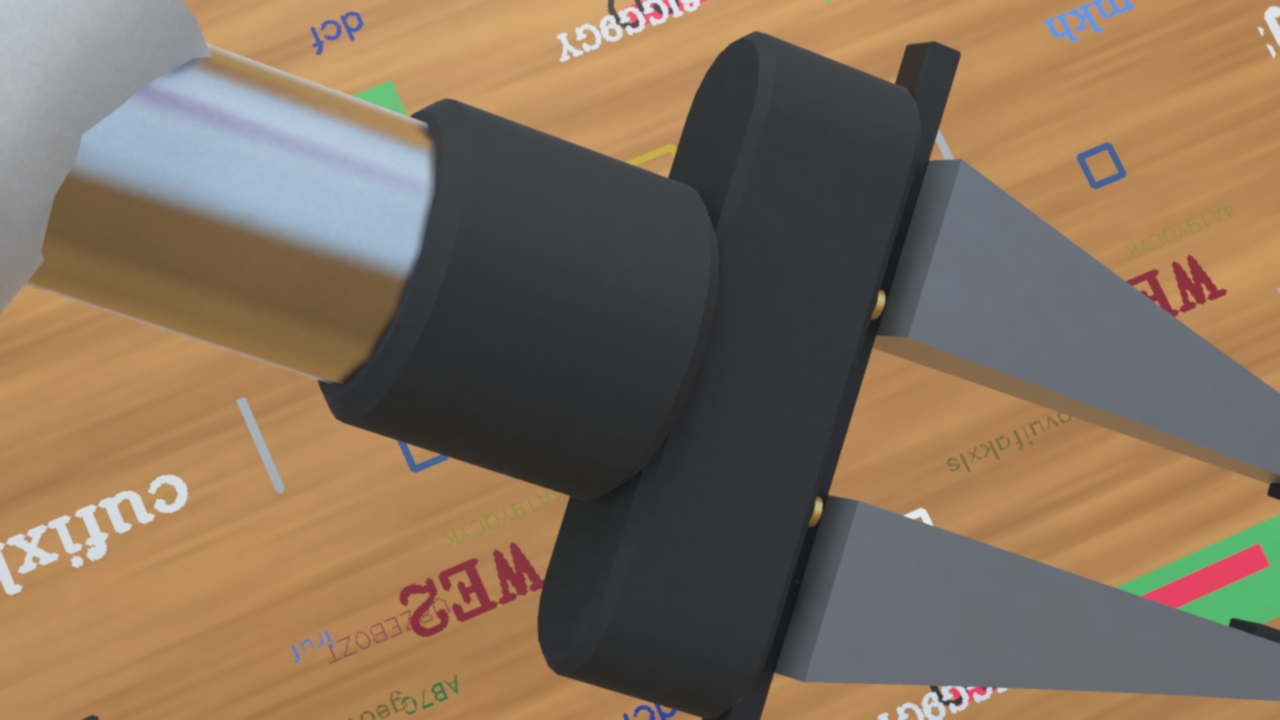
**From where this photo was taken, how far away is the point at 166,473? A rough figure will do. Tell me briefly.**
I'd say 81 cm.

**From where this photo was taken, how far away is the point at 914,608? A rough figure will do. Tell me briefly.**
I'd say 51 cm.

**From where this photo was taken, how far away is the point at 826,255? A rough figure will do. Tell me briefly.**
I'd say 50 cm.

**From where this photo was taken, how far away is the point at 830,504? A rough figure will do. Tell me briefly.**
I'd say 51 cm.

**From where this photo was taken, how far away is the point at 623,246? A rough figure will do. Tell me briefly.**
I'd say 48 cm.

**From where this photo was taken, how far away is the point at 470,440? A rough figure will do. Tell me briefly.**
I'd say 48 cm.

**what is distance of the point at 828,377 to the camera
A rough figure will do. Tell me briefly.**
It's about 50 cm away.

